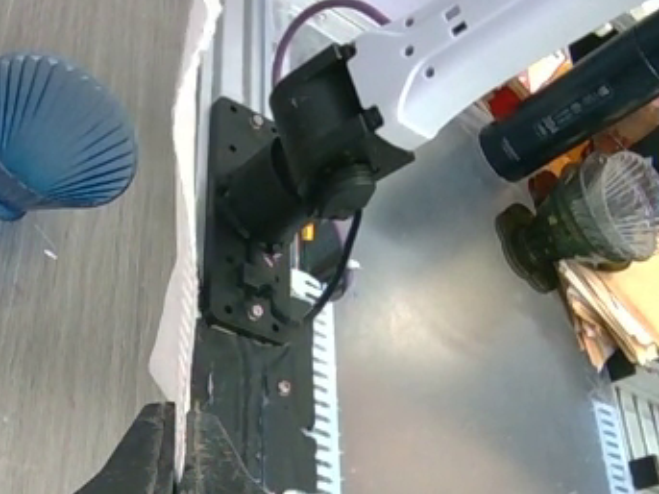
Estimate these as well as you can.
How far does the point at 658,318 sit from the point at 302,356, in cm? 44.1 cm
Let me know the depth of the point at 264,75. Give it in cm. 72.3 cm
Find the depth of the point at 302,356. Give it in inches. 23.3 in
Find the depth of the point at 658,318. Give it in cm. 87.6 cm
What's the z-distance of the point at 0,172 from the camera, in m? 0.405 m
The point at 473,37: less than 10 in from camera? nope
